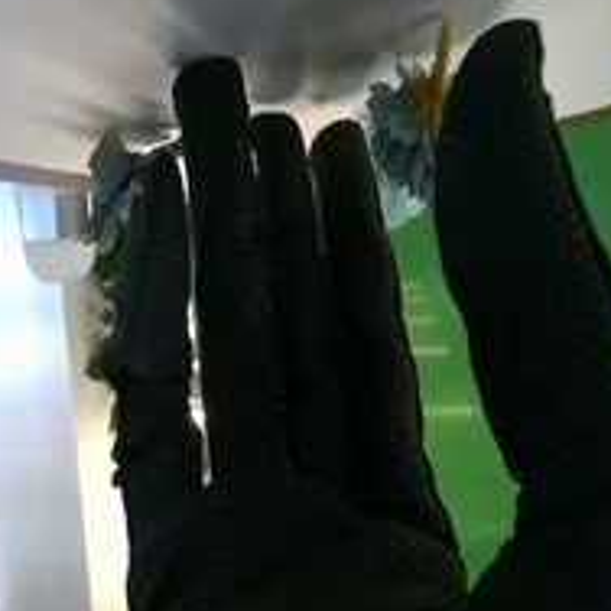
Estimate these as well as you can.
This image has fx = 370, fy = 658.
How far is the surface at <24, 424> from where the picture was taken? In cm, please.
It's 252 centimetres away.
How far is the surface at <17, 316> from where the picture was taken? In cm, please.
It's 245 centimetres away.
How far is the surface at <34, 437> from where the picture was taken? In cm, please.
It's 252 centimetres away.
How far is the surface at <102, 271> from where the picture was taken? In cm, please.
It's 278 centimetres away.
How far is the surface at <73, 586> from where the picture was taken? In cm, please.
It's 260 centimetres away.
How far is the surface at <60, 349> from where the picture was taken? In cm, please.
It's 246 centimetres away.
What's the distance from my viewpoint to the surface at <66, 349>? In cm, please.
It's about 246 centimetres away.
